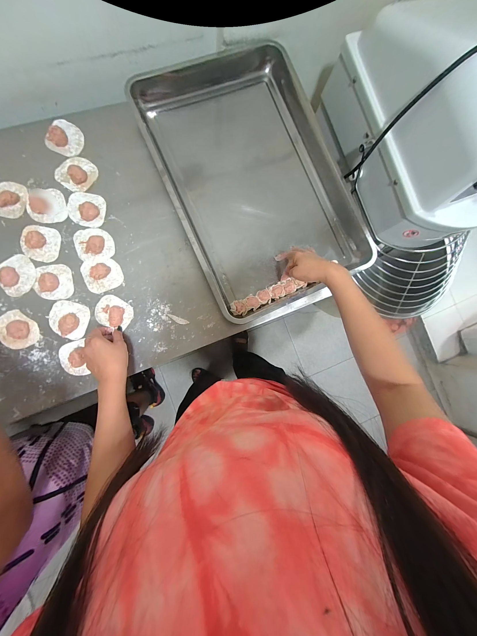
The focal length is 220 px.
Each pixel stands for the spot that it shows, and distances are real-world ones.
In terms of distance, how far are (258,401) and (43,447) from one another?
453mm

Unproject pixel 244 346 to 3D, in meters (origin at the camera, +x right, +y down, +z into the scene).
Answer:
(0.036, 0.168, 1.267)

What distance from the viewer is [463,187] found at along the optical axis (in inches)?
17.57

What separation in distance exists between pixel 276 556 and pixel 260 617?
2.4cm

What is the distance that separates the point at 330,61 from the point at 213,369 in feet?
4.210

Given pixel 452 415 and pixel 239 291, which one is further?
pixel 452 415

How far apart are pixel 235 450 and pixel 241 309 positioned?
12.90 inches

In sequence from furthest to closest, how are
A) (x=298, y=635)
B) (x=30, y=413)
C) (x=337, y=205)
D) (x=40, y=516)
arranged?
(x=337, y=205), (x=30, y=413), (x=40, y=516), (x=298, y=635)

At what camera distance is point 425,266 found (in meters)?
0.643

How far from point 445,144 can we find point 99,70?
753 millimetres

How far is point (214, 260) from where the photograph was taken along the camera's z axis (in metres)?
0.516

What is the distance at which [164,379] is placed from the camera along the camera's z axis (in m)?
1.208

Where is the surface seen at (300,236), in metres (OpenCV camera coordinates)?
(0.159, -0.207, 0.551)

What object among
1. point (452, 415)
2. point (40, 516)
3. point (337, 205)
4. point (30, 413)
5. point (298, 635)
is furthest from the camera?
point (452, 415)

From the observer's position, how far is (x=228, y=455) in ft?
0.574

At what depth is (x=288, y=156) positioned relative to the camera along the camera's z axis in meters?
0.570

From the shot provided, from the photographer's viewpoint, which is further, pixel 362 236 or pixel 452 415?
pixel 452 415

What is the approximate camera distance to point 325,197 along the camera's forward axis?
544 mm

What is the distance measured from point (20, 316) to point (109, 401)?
289mm

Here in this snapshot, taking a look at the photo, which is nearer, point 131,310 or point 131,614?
point 131,614

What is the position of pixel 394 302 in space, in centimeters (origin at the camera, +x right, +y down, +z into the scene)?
(51.8, -5.1, 71.6)

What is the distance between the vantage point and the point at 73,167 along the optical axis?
0.465 m

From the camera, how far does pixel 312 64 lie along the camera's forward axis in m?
0.625
